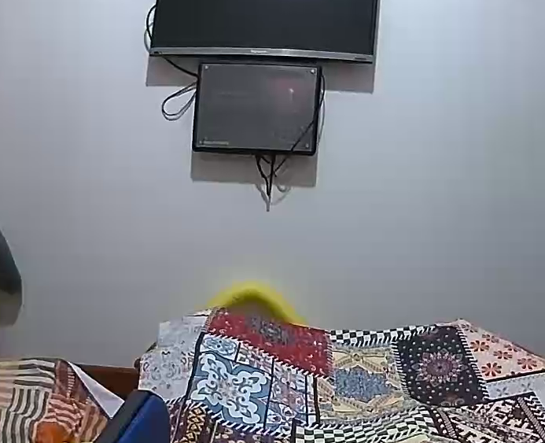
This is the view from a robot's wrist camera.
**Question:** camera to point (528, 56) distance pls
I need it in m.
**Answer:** 1.50

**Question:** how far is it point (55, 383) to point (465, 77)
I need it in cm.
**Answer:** 155

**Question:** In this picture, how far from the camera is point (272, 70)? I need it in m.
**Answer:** 1.48

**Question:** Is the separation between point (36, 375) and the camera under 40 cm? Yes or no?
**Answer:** no

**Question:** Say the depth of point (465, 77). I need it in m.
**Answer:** 1.53

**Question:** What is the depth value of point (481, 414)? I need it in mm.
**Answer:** 723

